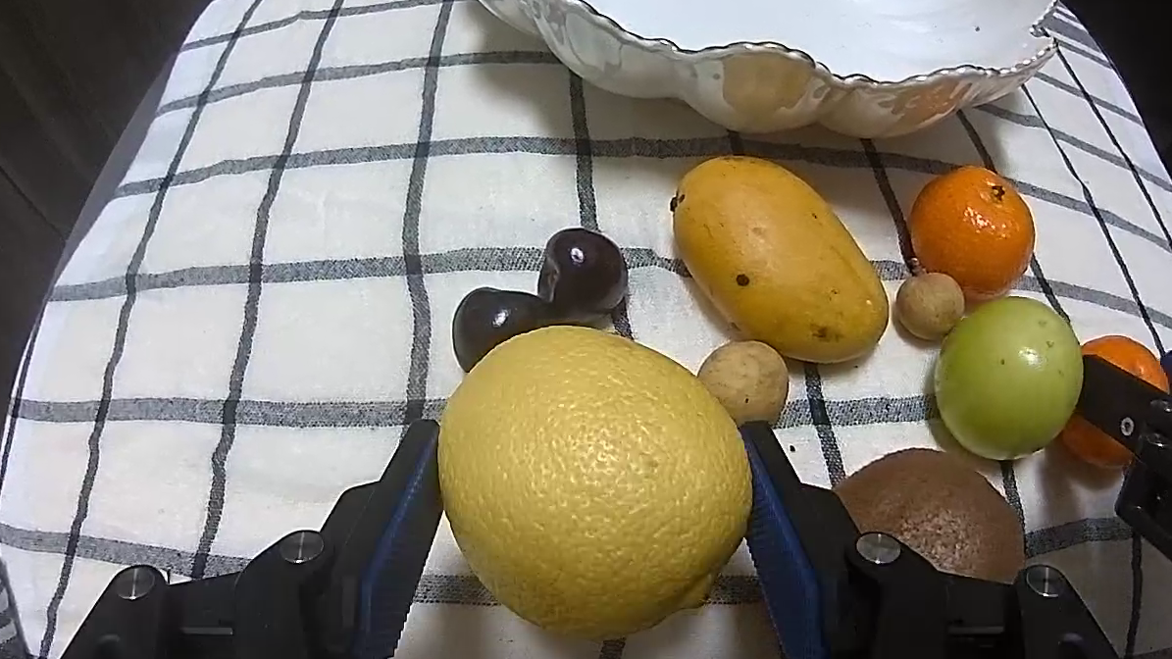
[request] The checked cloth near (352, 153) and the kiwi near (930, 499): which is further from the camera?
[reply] the checked cloth
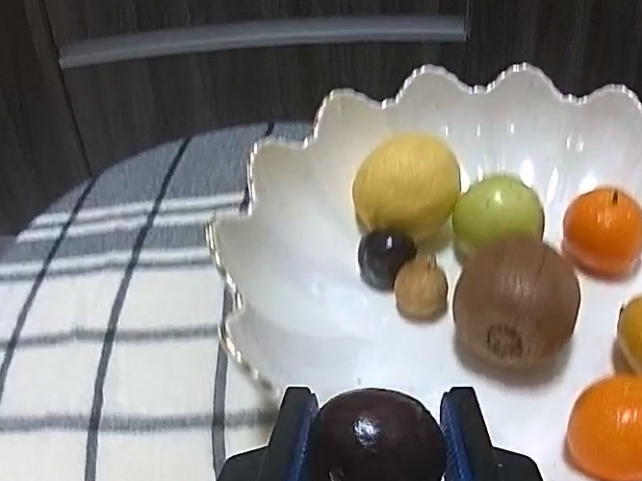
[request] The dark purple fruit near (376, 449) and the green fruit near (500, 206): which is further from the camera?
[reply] the green fruit
